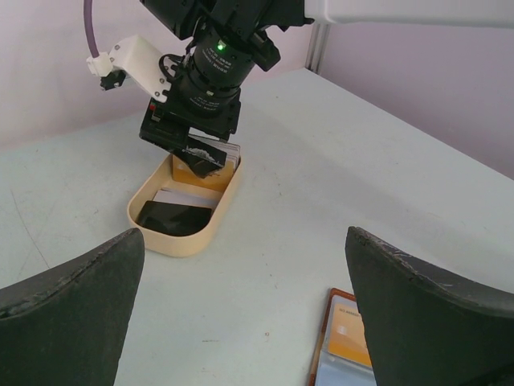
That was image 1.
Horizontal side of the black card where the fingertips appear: right
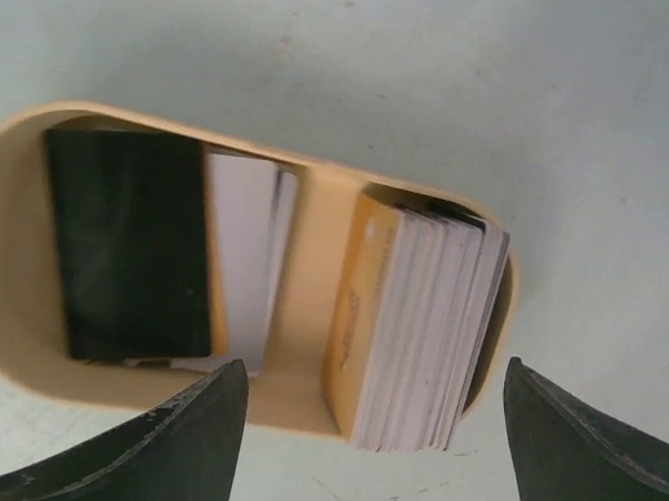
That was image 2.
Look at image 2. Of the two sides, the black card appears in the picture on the left.
